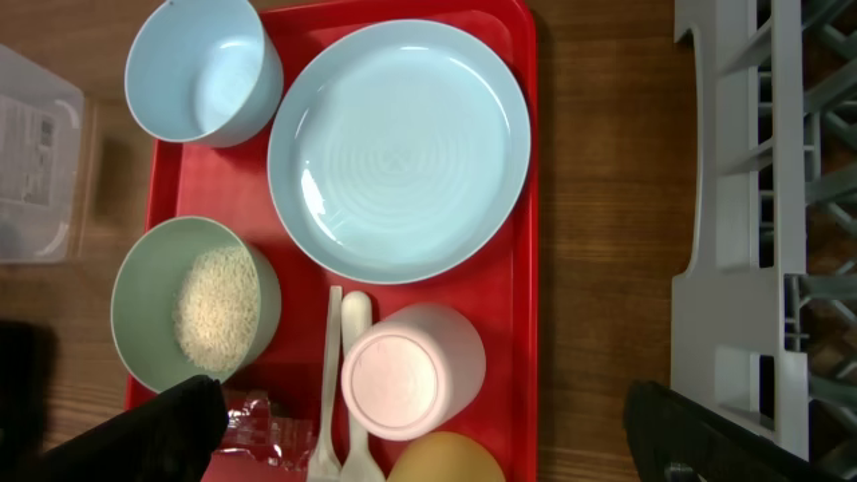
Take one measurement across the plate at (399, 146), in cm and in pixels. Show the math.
Physical size ≈ 18.4 cm
Opposite edges: (269, 151), (529, 151)
Size in pixels = 529 - 269 = 260 px
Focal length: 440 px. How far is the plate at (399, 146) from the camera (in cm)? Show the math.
Depth = focal length × physical size / size in pixels = 440 × 18.4 / 260 = 31.1 cm
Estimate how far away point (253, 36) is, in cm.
34.9
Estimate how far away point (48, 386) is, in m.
0.36
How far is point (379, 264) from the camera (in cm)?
30.3
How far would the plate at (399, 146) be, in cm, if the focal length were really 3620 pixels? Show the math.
Depth = focal length × physical size / size in pixels = 3620 × 18.4 / 260 = 256.2 cm
